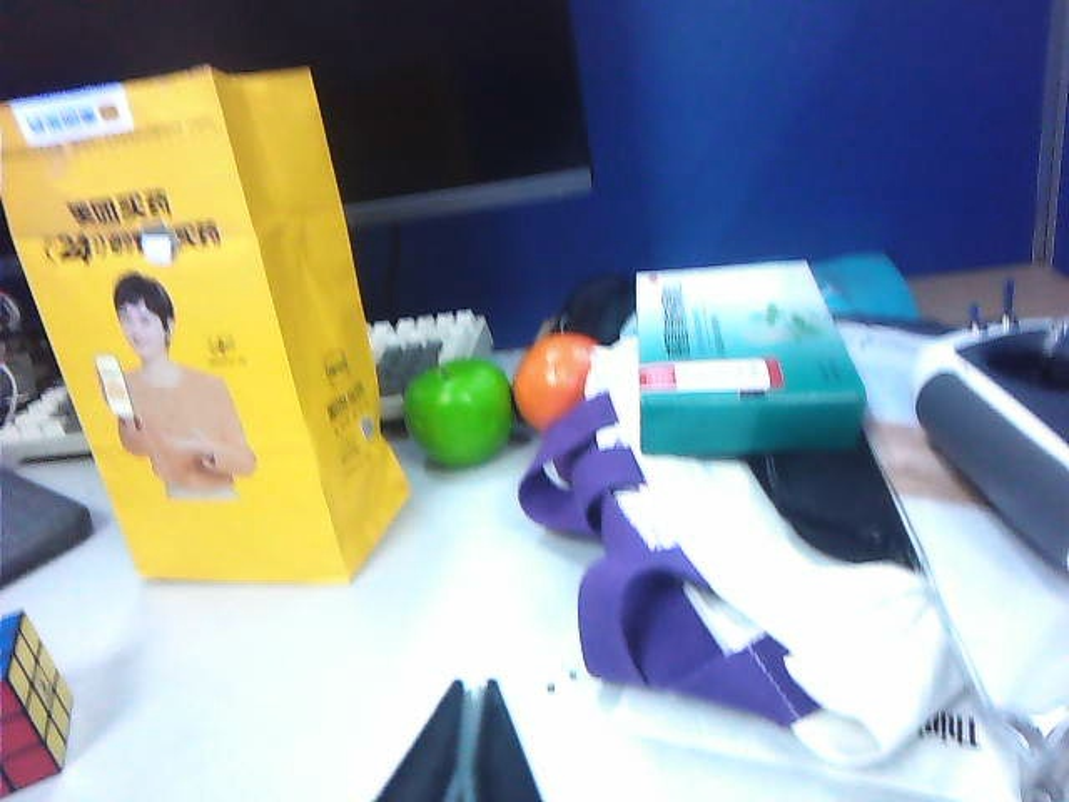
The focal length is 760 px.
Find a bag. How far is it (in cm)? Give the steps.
Pixel: (176, 218)
Opposite edges: (143, 81), (260, 580)
Size in the image = √((260 − 143)² + (580 − 81)²) = 513 px
Physical size ≈ 27.5 cm
Depth = focal length × physical size ÷ size in the image = 760 × 27.5 ÷ 513 = 40.7 cm
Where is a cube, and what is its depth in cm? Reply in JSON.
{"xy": [35, 694], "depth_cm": 34.6}
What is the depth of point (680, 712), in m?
0.317
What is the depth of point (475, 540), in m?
0.464
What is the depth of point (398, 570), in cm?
44.9
